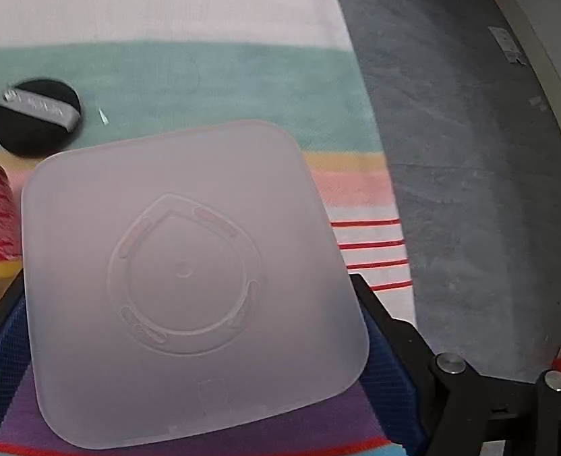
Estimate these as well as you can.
The camera sees the spot at (x=81, y=241) at a depth of 95 mm.
The camera sees the spot at (x=272, y=378) at a depth of 93 mm.
The camera sees the spot at (x=193, y=87) at a depth of 237 mm.
The camera sees the spot at (x=487, y=19) at a depth of 1128 mm.
The camera sees the spot at (x=303, y=301) at a depth of 101 mm.
